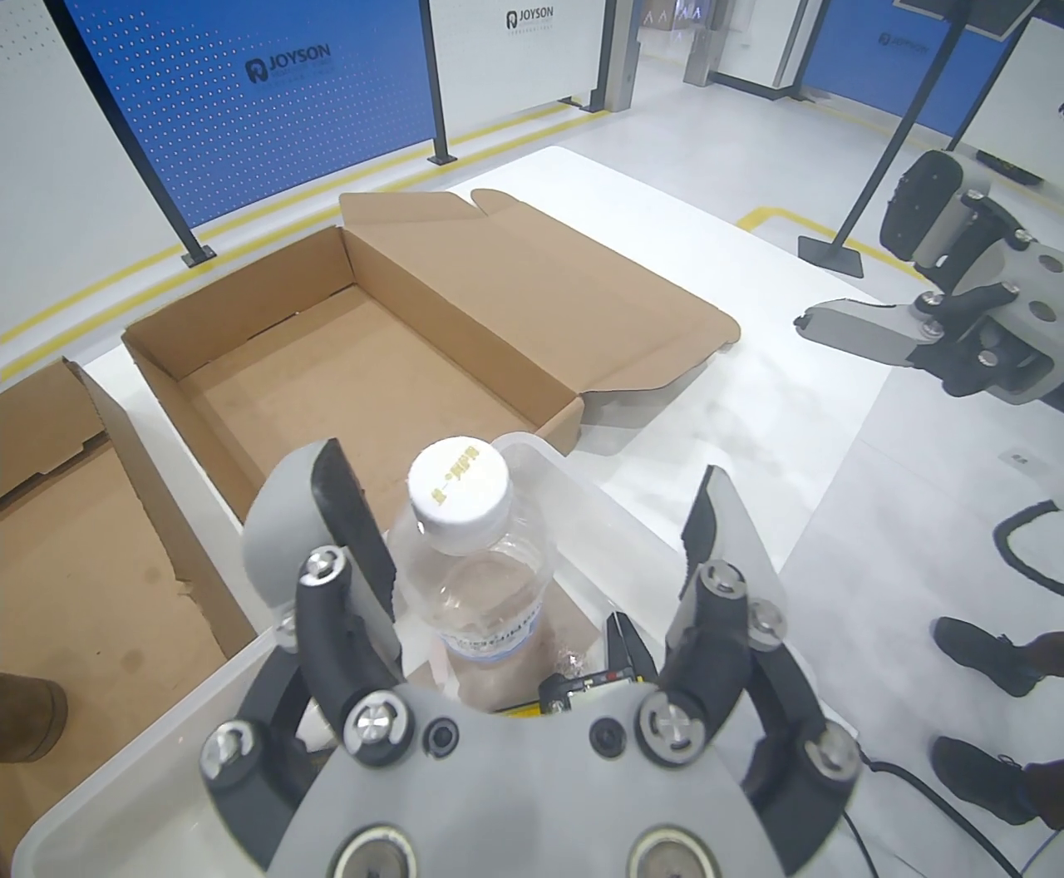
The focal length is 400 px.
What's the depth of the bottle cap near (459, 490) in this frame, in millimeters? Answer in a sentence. The camera sees the bottle cap near (459, 490) at a depth of 112 millimeters.
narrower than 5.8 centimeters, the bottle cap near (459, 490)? yes
